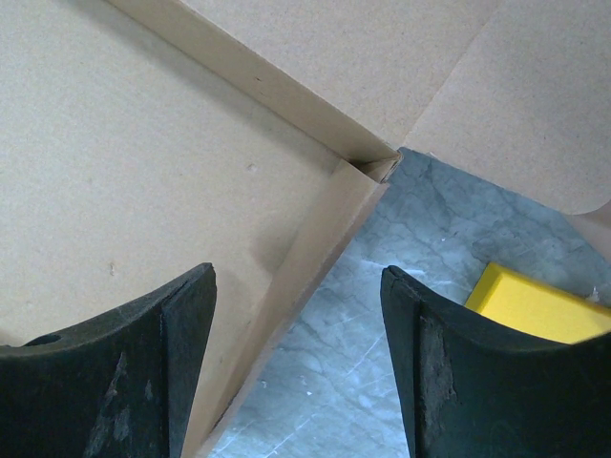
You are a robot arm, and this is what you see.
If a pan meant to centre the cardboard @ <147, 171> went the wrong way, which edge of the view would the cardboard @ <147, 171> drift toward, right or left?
Left
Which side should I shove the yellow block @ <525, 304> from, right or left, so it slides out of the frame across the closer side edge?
Left
